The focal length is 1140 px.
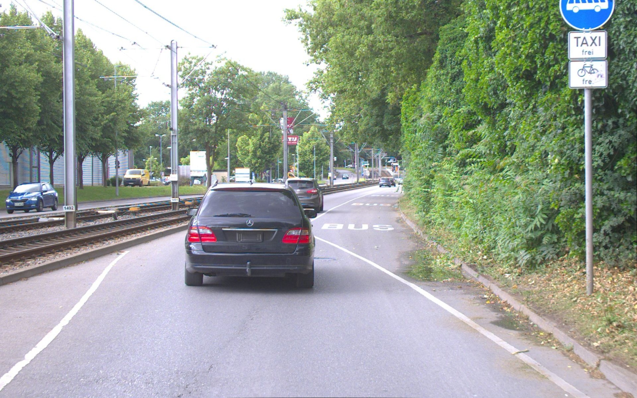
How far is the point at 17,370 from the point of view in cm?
890

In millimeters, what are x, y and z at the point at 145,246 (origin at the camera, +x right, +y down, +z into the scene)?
(-3554, 1073, 23600)

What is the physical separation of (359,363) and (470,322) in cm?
311

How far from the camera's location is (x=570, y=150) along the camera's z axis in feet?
45.9

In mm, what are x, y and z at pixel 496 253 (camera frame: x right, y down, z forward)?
(2950, 955, 18586)

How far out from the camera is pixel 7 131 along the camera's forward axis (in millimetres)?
68107

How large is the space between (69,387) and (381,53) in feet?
89.7

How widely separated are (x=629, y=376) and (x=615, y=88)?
4935mm

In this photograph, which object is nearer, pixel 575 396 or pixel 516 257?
pixel 575 396

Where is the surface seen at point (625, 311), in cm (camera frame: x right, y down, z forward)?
(308, 116, 1134)

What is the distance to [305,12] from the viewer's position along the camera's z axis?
3476cm

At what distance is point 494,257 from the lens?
1841 cm

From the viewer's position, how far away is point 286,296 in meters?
14.9

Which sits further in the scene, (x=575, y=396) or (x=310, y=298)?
(x=310, y=298)

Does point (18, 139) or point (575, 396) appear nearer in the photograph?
point (575, 396)

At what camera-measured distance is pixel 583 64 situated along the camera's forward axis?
41.4ft

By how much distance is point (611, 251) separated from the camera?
45.8 feet

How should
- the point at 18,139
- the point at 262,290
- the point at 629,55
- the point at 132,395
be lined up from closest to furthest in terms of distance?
the point at 132,395 < the point at 629,55 < the point at 262,290 < the point at 18,139

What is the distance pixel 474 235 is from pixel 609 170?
7733 mm

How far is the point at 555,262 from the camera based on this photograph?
15.7m

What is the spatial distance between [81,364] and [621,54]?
8451 mm

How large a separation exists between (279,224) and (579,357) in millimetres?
5435

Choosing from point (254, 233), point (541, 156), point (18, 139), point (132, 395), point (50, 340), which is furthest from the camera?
point (18, 139)
